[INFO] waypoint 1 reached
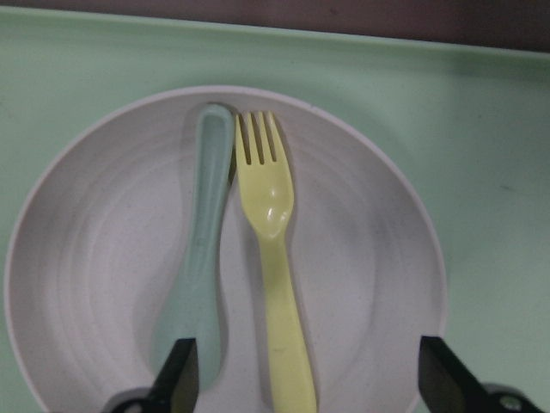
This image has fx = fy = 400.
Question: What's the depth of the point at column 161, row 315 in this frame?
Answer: 205 mm

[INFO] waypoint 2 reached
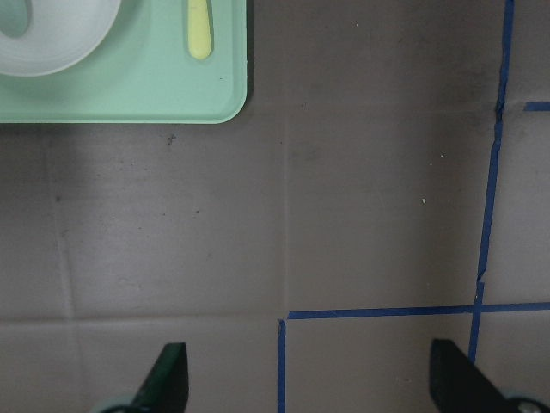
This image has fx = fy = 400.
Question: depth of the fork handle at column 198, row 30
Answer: 394 mm

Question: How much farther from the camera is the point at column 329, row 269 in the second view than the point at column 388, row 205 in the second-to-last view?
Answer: 273 mm

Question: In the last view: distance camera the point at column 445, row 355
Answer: 132 mm

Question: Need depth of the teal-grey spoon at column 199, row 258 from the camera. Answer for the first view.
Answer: 199 mm

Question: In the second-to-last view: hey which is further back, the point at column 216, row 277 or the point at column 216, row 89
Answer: the point at column 216, row 277

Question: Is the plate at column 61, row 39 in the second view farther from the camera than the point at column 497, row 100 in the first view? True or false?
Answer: true

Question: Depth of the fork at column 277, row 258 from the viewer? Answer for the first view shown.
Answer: 192 mm

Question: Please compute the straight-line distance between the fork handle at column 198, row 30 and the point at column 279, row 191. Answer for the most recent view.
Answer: 183 mm

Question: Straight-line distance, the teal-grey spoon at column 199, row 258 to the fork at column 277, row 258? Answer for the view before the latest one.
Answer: 40 mm

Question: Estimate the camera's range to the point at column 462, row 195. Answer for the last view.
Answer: 453 mm

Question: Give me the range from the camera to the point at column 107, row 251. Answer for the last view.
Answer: 446 mm

